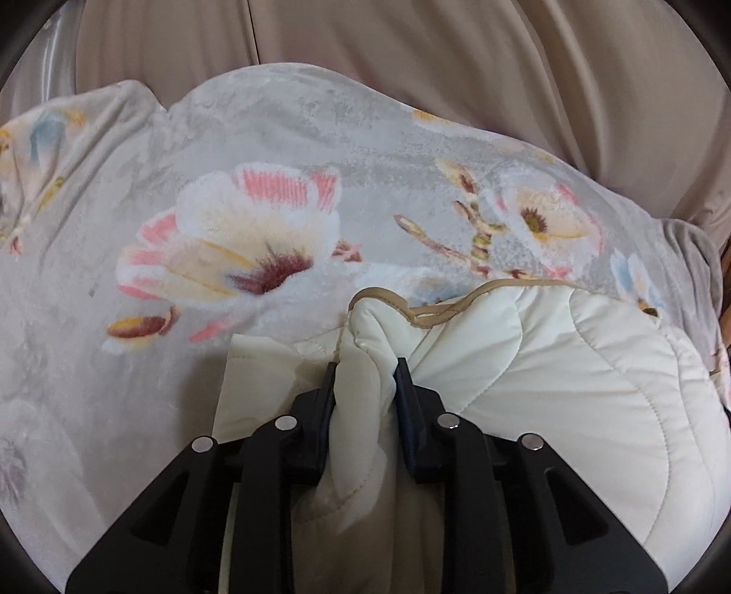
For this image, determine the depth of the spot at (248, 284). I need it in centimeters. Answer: 15.9 centimeters
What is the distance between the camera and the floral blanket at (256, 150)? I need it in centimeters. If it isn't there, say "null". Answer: 23.2 centimeters
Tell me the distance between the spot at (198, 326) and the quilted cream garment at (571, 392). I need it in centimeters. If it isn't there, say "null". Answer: 20.5 centimeters
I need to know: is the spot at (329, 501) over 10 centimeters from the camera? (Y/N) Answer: N
